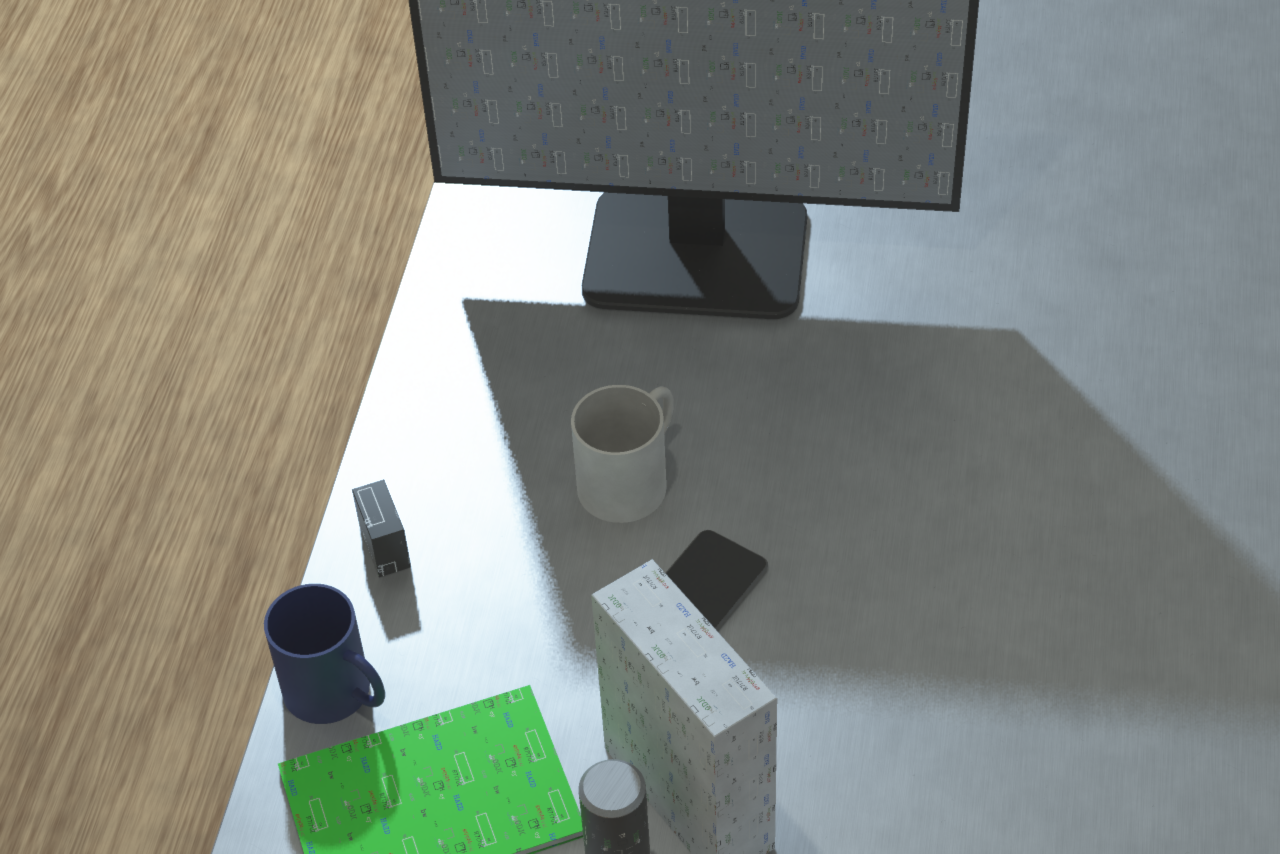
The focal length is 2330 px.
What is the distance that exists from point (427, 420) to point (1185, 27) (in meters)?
0.980

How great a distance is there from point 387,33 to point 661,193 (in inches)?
57.04

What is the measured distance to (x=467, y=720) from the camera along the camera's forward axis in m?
2.015

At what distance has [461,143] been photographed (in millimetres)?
2300

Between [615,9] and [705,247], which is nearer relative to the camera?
[615,9]

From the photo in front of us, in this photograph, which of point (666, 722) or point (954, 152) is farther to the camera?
point (954, 152)

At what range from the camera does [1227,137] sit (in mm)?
2471

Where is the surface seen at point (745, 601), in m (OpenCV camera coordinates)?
(0.095, 0.157, 2.101)

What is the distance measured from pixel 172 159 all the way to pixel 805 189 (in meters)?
1.479

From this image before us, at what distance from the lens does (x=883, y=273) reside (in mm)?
2360

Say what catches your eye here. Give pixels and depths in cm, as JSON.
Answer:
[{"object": "mug", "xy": [326, 673], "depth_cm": 197.7}, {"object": "book", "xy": [438, 786], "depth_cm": 197.3}]

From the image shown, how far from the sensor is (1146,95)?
2.519m

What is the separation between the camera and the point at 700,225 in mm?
2362

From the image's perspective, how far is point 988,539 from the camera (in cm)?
213.6

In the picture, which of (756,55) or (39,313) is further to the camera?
(39,313)

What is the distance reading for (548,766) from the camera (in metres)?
1.982

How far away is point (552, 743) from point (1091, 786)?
457 millimetres

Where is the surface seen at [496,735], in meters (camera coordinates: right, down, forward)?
(-0.123, 0.265, 2.004)
